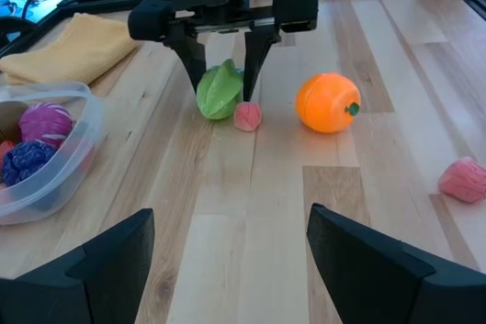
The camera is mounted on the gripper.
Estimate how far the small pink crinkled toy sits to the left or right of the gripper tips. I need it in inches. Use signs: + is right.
1.4

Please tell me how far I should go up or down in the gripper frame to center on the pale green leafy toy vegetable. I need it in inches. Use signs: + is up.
1.0

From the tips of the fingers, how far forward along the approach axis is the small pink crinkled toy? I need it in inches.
8.0

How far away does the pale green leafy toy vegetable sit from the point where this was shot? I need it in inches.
12.2

